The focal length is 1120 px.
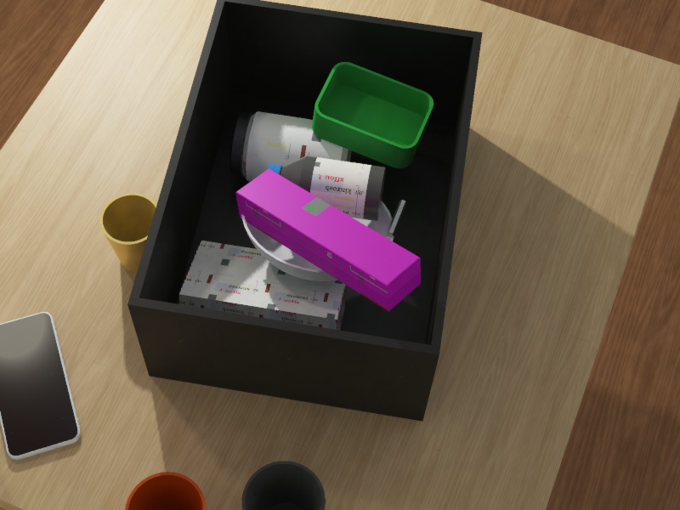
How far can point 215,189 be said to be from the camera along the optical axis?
4.369 ft

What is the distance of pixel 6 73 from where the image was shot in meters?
2.559

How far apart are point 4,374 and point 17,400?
3.5cm

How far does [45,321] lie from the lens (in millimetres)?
1233

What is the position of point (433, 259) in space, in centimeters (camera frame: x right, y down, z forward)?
(10.9, 0.5, 129.2)

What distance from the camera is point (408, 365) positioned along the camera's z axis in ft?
3.541

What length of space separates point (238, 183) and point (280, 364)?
0.293 meters

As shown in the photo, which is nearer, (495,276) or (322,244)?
(322,244)

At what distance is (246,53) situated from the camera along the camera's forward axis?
4.370 ft

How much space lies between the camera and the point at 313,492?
3.576ft

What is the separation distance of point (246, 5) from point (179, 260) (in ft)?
0.973

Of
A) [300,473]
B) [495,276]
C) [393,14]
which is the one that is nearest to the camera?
[300,473]

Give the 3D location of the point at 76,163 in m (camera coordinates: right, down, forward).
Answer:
(-0.318, -0.110, 1.348)

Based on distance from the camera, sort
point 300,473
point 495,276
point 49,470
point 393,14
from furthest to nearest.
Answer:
point 393,14
point 495,276
point 49,470
point 300,473

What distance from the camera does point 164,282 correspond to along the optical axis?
117.4 centimetres

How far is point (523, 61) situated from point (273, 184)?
455mm

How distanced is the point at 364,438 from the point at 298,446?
0.070 metres

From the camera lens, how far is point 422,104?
1.276 metres

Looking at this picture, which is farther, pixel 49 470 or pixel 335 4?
pixel 335 4

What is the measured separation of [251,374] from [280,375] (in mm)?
33

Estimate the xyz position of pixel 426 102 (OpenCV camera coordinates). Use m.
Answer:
(0.098, -0.173, 1.268)

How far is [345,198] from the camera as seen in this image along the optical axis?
1.173 m

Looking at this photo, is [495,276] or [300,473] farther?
[495,276]
